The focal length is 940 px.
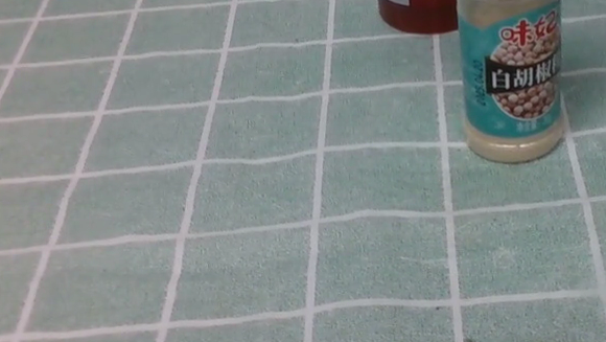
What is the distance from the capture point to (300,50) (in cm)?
42.1

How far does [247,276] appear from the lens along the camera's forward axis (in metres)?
0.325

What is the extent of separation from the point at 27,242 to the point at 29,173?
3.9cm

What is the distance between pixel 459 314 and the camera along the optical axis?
298 mm

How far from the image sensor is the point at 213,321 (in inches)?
12.32

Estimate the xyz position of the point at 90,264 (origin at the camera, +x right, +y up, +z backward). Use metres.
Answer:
(-0.073, -0.033, -0.342)

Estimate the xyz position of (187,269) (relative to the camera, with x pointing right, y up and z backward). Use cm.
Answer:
(-3.9, -3.4, -33.2)

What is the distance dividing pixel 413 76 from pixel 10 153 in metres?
0.165

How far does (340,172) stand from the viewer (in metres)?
0.358

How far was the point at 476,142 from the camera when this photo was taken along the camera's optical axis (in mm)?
352

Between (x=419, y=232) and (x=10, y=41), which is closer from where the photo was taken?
(x=419, y=232)

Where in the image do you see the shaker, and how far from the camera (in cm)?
[510,23], 30.8 cm

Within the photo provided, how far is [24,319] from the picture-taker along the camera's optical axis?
32.8 cm

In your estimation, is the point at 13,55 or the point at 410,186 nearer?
the point at 410,186

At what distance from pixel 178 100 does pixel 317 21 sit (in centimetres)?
7.8

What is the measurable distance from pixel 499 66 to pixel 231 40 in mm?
153

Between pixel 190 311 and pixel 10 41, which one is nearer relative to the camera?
pixel 190 311

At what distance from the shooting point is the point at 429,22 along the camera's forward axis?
41.8 cm
